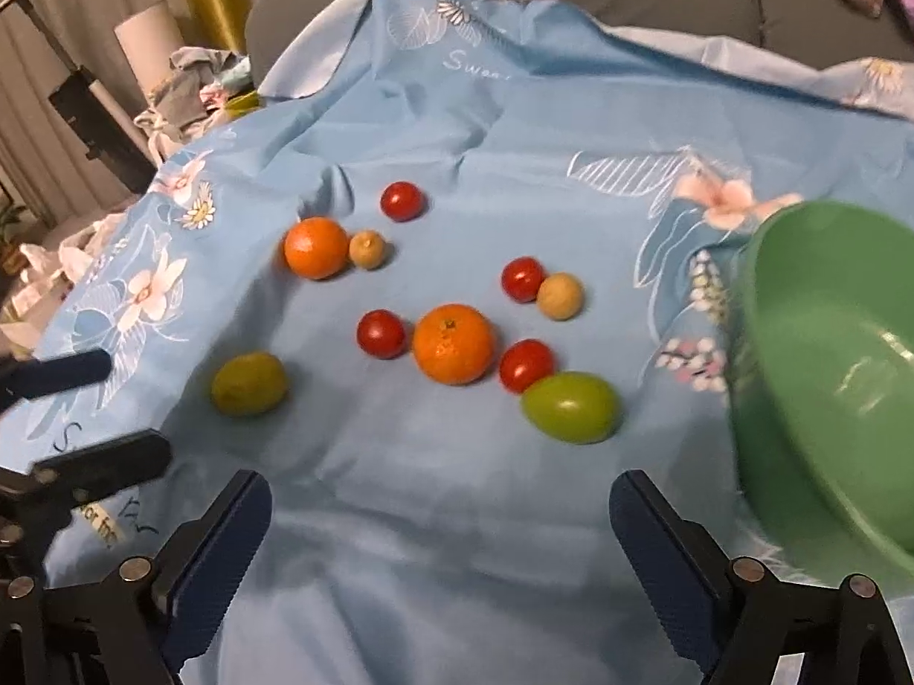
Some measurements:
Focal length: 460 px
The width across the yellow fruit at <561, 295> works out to 0.027m.
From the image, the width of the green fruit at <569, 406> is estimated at 0.032m.
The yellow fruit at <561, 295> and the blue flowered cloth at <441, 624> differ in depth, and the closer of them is the blue flowered cloth.
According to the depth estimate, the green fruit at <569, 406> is 0.192m from the camera.
